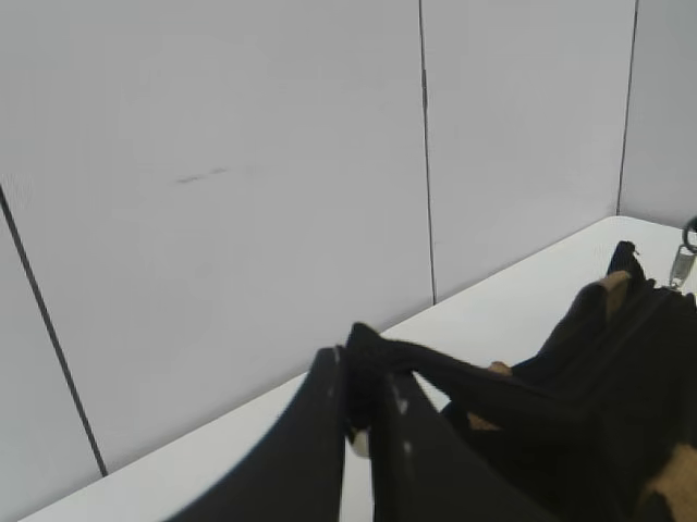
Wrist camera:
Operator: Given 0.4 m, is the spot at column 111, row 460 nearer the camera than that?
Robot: No
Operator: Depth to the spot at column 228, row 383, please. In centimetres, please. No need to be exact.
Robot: Around 54 cm
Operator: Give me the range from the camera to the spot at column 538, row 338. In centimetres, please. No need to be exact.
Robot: Around 60 cm
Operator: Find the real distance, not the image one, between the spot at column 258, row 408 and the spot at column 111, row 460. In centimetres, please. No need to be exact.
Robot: Around 13 cm
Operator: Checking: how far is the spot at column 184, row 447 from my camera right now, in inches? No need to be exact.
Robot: Around 19 in
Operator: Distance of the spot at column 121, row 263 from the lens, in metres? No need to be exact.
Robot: Around 0.45 m
